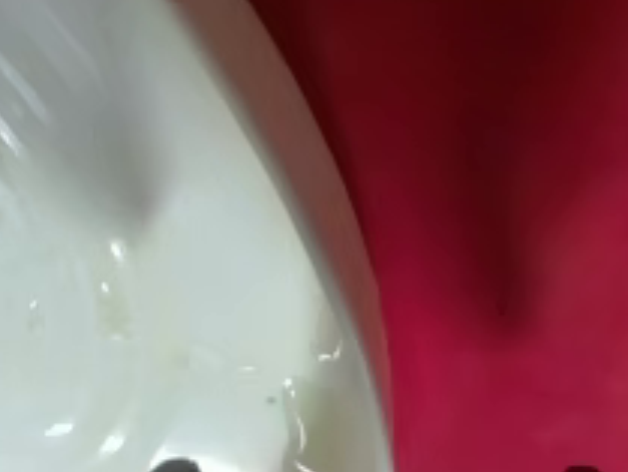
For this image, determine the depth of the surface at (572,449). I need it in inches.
4.6
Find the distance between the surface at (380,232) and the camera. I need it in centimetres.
10.9
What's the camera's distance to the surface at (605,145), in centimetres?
9.2
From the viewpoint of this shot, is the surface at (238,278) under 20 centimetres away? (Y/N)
Y.
